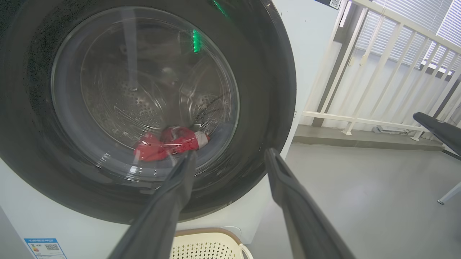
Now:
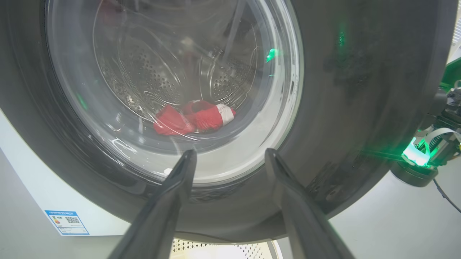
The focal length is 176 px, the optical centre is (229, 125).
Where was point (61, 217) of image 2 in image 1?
[40, 244]
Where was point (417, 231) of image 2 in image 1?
[386, 238]
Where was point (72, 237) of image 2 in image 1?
out of view
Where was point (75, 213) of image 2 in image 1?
[55, 240]
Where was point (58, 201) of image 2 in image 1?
[38, 228]
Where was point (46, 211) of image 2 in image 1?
[25, 239]
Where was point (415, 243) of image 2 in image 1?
[384, 250]
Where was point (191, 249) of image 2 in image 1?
out of view
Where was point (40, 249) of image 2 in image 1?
out of view
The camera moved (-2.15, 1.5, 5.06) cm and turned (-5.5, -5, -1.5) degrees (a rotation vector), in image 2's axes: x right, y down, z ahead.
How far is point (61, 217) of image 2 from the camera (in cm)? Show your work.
In image 1: (40, 244)
Lens distortion: too large to triangulate
Depth by eye ≈ 37.0 cm
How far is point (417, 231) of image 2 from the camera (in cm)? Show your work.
In image 1: (386, 238)
Lens distortion: too large to triangulate
Depth by eye ≈ 60.3 cm
